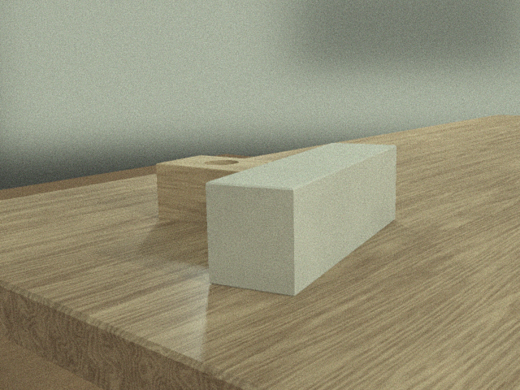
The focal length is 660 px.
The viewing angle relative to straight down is 79°.
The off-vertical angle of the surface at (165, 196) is 0°.
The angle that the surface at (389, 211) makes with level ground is 90°.
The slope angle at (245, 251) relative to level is 90°.
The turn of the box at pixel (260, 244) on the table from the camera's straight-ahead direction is 28°.
